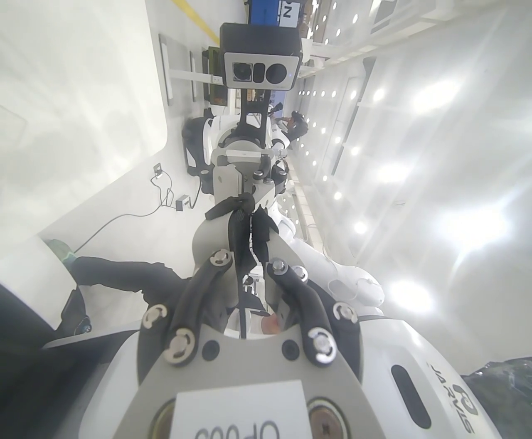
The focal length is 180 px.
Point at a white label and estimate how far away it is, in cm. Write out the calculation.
Position in the image: (272, 410)
Edge pixels: (174, 409), (306, 409)
Span in pixels = 306 − 174 = 132 px
Physical span ≈ 3.3 cm
Depth = focal length × physical span ÷ span in pixels = 180 × 3.3 ÷ 132 = 4.5 cm
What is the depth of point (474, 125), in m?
3.063
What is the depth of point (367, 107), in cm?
497.1
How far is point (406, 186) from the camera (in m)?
4.032
